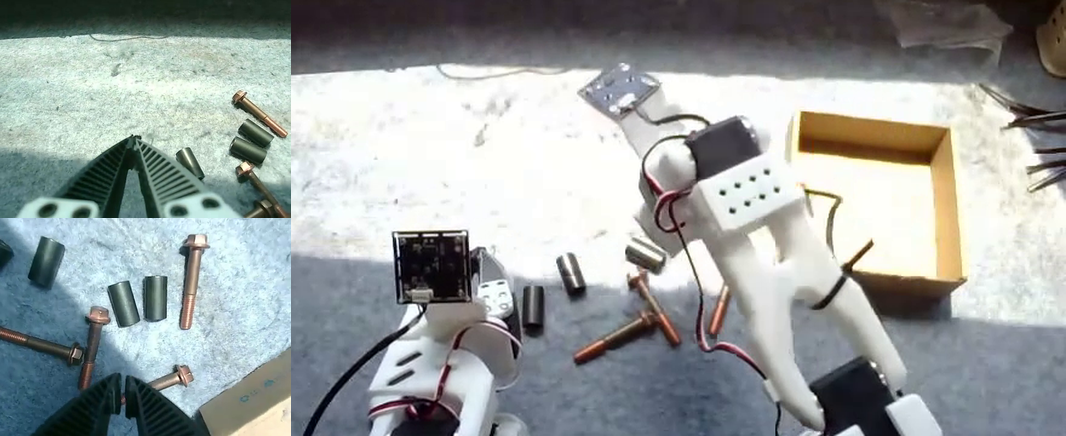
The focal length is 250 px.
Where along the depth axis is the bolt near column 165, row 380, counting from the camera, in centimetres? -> ~21.6 cm
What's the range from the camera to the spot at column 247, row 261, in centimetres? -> ~20.9 cm
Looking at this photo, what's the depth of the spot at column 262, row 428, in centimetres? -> ~23.8 cm
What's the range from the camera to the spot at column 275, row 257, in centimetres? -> ~21.0 cm
